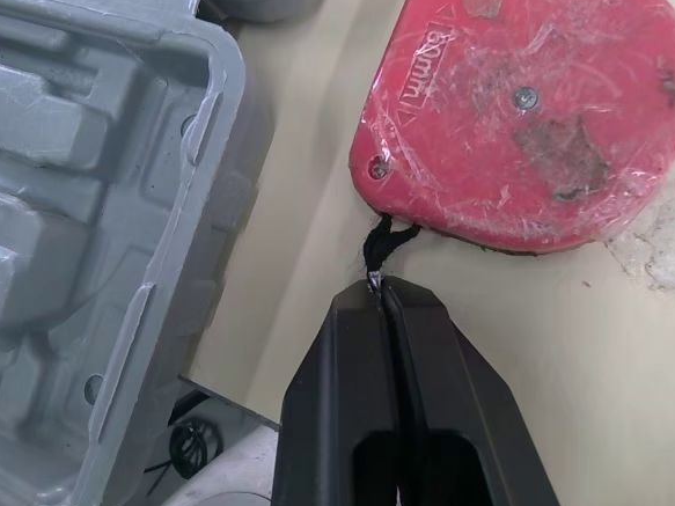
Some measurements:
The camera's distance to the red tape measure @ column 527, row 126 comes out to 85 mm.
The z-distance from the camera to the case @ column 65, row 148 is 108 mm.
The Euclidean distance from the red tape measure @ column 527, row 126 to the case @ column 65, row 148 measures 104 mm.
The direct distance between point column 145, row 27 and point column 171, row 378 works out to 78 mm.
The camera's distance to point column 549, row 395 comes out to 92 mm.
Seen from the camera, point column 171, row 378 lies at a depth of 99 mm.
